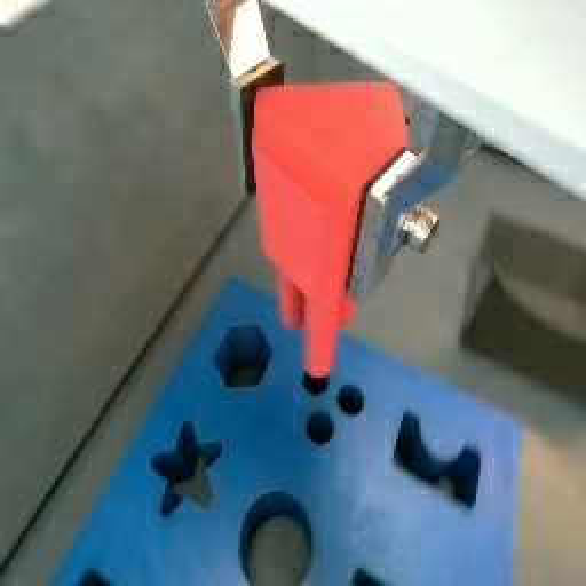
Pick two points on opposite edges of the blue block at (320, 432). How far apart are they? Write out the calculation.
Physical size ≈ 25.0 cm
Edges: (140, 432), (520, 432)
Size in pixels = 520 - 140 = 380 px
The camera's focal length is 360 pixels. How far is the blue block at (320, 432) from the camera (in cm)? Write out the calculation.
Depth = focal length · physical size / size in pixels = 360 · 25.0 / 380 = 23.7 cm
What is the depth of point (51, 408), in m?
0.27
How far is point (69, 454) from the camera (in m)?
0.28
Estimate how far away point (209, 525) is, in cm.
21.0
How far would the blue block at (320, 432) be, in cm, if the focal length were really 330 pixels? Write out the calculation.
Depth = focal length · physical size / size in pixels = 330 · 25.0 / 380 = 21.7 cm
